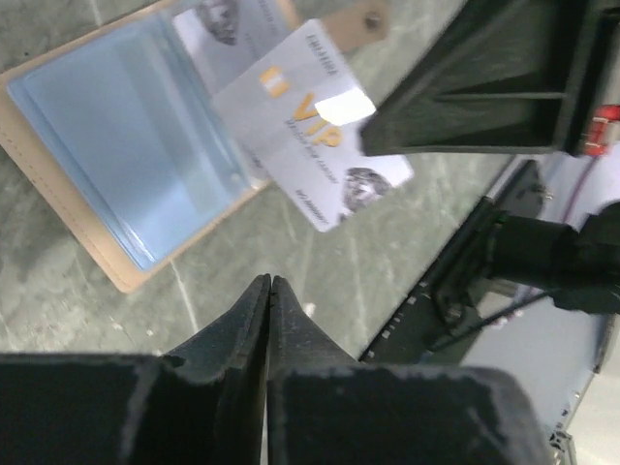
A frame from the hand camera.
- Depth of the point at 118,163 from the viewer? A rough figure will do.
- 180 mm
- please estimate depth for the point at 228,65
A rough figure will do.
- 202 mm
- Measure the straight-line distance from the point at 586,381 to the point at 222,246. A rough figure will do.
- 799 mm
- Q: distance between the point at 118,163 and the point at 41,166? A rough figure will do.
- 30 mm
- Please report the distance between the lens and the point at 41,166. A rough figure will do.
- 166 mm
